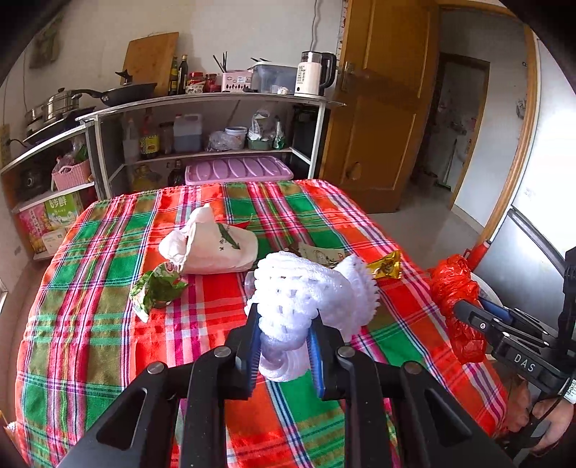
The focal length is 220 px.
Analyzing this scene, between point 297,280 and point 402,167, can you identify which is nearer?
point 297,280

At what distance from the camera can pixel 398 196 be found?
1533mm

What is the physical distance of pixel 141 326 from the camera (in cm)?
17.7

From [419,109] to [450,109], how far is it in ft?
7.35

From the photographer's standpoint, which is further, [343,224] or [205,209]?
[343,224]

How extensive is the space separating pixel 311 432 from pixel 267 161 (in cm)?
125.1

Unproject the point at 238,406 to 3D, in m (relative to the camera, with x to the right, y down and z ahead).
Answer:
(-0.038, 0.124, 0.144)

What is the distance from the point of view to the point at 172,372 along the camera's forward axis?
68 millimetres

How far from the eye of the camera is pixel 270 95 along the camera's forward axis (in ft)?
2.46

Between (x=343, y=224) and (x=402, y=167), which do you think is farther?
(x=402, y=167)

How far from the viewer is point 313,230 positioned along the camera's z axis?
1.141 feet

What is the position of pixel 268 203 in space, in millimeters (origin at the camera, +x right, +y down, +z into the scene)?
(-33, -90, 403)

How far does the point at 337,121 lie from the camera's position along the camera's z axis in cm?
101.9

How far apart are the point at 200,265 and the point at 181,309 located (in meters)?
0.05

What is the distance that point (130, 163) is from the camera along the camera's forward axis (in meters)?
0.91

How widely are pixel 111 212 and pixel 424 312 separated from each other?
54.5cm

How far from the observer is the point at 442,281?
182mm
